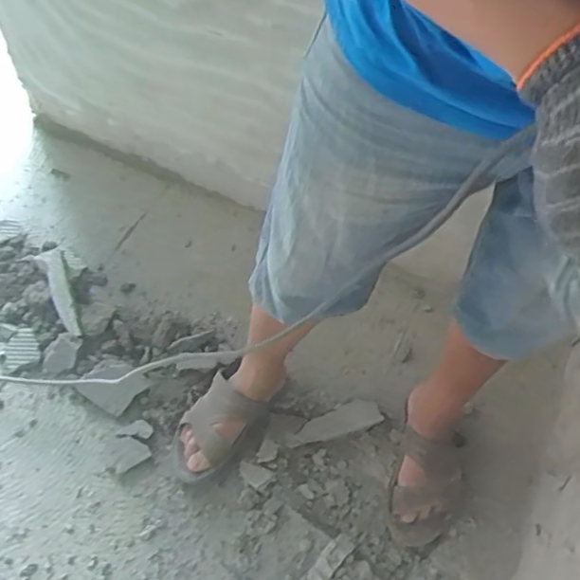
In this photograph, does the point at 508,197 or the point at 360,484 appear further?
the point at 360,484

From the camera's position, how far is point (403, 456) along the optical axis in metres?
1.032

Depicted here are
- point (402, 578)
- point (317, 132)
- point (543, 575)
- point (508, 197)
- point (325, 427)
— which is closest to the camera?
point (317, 132)

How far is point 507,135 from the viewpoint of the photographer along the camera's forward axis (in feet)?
1.434

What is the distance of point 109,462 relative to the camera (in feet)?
3.298

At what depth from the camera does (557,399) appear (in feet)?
3.671

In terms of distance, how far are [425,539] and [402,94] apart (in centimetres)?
75.5

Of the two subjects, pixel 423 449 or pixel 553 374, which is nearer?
pixel 423 449

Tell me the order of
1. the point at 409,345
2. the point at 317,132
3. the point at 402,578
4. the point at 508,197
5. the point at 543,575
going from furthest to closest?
the point at 409,345 → the point at 402,578 → the point at 543,575 → the point at 508,197 → the point at 317,132

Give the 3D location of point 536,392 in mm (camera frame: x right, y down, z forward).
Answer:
(452, 188, 1135)

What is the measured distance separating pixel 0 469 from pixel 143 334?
0.325 m

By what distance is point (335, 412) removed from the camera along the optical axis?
3.590 ft

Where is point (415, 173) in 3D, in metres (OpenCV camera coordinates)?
(0.110, -0.101, 0.542)

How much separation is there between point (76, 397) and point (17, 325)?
17.9 cm

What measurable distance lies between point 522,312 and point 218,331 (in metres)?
0.613

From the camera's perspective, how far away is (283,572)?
94.5cm

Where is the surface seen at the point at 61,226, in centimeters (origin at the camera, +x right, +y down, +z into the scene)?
(-45.4, -12.7, 123.1)

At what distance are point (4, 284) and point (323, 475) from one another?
0.680 m

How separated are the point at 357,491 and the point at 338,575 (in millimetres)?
153

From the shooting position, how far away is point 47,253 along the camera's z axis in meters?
1.190

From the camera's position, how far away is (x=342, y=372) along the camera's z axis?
114.0 centimetres

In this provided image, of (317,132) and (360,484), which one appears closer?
(317,132)

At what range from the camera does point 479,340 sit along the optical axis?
32.45 inches
